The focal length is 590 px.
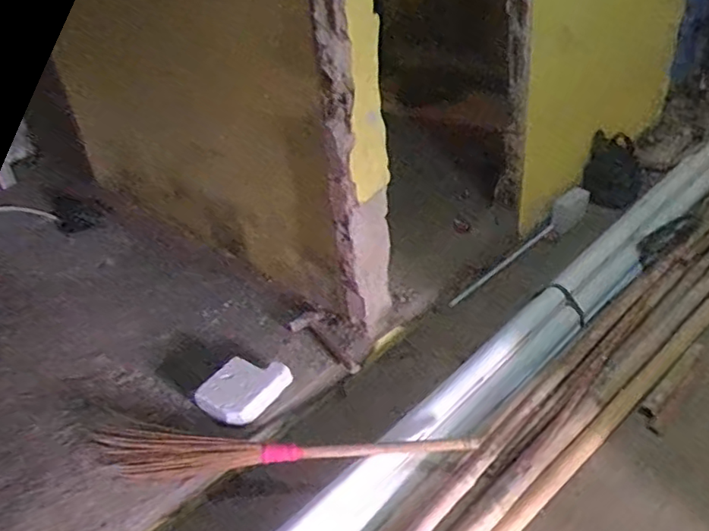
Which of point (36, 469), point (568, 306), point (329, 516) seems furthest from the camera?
point (568, 306)

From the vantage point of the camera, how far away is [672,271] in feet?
7.532

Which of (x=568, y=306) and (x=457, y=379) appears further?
(x=568, y=306)

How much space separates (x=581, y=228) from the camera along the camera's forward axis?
2.713 meters

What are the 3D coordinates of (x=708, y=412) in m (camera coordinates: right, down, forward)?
(1.085, 0.450, 1.798)

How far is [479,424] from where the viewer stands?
1.741 m

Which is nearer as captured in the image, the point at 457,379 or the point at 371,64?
the point at 371,64

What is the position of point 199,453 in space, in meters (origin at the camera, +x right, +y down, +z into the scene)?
(-0.427, 0.516, 1.613)

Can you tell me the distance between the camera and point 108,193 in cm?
203.7

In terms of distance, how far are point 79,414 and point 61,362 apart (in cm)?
42.2

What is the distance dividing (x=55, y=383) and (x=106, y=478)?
44.5 cm

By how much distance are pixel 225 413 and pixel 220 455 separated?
154 mm

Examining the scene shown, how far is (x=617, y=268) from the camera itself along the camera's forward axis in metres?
2.318

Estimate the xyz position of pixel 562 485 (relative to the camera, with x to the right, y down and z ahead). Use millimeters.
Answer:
(574, 607, 1616)

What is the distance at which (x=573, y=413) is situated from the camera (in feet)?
5.783

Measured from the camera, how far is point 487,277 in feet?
7.755

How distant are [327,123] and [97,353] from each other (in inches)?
50.20

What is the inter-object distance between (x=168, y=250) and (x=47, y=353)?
21.73 inches

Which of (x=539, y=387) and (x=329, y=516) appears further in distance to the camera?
(x=539, y=387)

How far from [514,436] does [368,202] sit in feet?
2.628

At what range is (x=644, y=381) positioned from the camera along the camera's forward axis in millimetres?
1881

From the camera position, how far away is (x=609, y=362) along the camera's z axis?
1918mm

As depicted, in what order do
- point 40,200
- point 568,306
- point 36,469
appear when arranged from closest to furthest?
point 36,469
point 568,306
point 40,200
